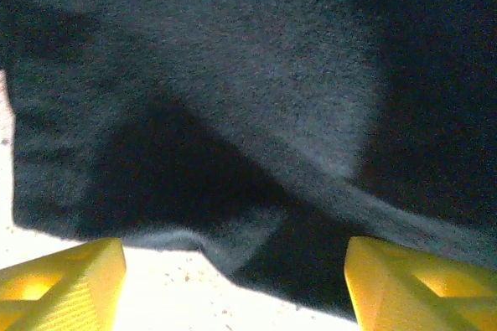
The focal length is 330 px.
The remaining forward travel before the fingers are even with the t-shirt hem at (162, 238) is 2.5cm.
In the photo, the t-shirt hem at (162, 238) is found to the left of the gripper.
